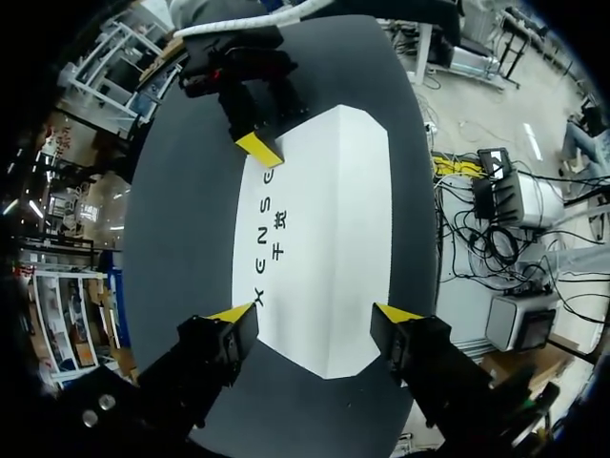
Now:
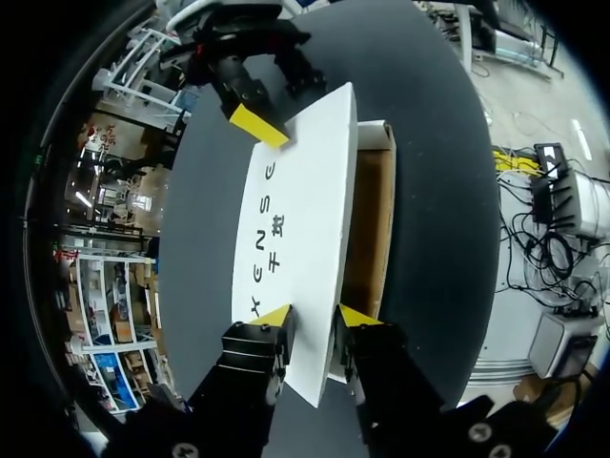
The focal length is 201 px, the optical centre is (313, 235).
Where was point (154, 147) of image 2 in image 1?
[104, 153]
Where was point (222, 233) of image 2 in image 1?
[197, 239]
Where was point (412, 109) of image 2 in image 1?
hidden
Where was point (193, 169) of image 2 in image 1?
[160, 177]
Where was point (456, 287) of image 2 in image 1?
[407, 267]
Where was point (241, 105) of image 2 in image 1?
[253, 131]
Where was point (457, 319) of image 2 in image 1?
[413, 291]
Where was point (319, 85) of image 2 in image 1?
[304, 114]
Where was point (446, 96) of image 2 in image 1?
[399, 124]
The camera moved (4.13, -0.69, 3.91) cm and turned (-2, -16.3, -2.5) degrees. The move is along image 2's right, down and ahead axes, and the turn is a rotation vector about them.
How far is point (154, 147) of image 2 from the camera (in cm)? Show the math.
Match in image 1: (104, 153)
Lens distortion: too large to triangulate
Depth ≈ 134.2 cm
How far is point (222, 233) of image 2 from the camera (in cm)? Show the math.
Match in image 1: (197, 239)
Lens distortion: too large to triangulate
Depth ≈ 28.6 cm
